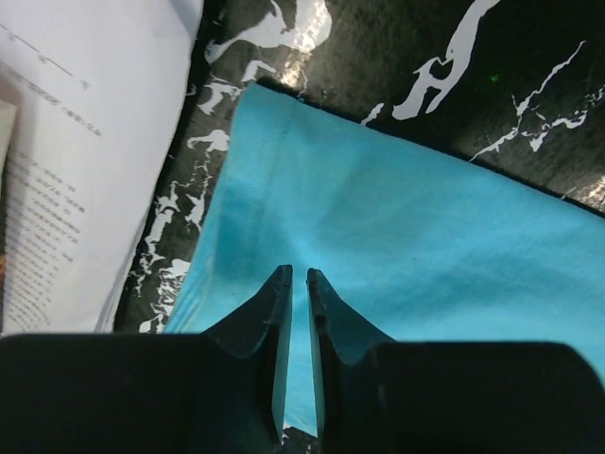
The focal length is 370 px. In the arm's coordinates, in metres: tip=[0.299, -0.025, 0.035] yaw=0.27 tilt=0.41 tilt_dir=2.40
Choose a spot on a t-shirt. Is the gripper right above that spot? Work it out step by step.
T-shirt: pixel (397, 228)
Where the gripper would land: (310, 250)
Error right in the picture ≈ 0.037 m
Error up in the picture ≈ 0.016 m
Picture right, in the arm's axes = (cos(yaw), sin(yaw)) = (cos(0.27), sin(0.27)) = (0.964, 0.267)
Picture up, in the arm's axes = (-sin(yaw), cos(yaw)) = (-0.267, 0.964)
Move = error right * picture right + error up * picture up = 0.037 * (0.964, 0.267) + 0.016 * (-0.267, 0.964) = (0.031, 0.025) m
New position = tip + move = (0.299, -0.025) + (0.031, 0.025) = (0.330, 0.000) m
Length of the move = sqrt(0.031^2 + 0.025^2) = 0.040 m
Lined up (within 0.02 m)? 0.040 >= 0.02, so no
